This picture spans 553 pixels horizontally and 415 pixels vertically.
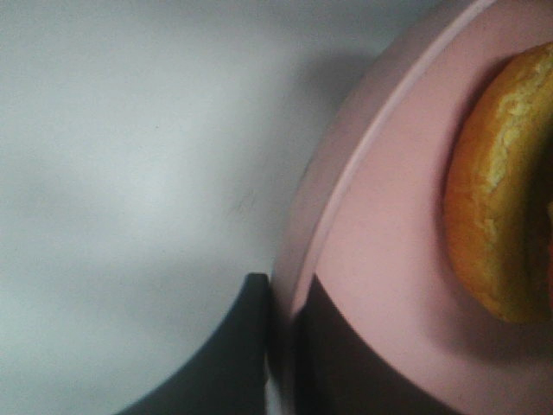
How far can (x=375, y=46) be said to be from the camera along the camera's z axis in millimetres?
231

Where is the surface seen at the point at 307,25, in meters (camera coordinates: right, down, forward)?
(0.015, -0.080, 0.208)

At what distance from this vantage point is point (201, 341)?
0.214m

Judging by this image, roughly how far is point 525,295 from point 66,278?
0.550 feet

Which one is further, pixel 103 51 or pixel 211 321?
pixel 211 321

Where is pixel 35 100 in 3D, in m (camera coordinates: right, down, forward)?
(-0.088, -0.033, 0.158)

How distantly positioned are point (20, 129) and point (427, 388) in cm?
16.9

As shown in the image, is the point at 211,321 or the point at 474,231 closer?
the point at 474,231

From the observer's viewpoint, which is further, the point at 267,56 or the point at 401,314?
the point at 267,56

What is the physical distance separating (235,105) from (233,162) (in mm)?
27

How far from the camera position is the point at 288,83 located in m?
0.210

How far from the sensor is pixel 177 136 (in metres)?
0.187

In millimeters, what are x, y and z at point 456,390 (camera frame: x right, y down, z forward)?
(63, 70, 153)

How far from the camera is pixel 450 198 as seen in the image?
0.136m

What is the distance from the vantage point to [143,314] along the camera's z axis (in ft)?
0.643

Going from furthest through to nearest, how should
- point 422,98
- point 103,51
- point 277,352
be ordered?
point 103,51
point 422,98
point 277,352

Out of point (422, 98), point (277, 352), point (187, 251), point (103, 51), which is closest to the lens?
point (277, 352)

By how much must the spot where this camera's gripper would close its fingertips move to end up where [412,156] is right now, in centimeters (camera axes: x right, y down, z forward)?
(4.0, -4.2, 0.7)

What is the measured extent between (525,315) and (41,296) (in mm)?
175

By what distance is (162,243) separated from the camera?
7.64 inches

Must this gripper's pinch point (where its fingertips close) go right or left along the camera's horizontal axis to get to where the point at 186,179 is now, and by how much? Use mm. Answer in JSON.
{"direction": "left", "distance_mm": 41}

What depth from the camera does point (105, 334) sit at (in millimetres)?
189

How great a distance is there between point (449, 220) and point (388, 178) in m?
0.029

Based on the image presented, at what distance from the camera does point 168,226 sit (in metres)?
0.194

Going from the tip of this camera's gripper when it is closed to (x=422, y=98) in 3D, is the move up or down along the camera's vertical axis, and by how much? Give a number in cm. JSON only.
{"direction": "up", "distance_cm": 5.7}

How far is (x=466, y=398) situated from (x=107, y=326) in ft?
0.477

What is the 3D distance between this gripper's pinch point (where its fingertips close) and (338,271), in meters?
0.019
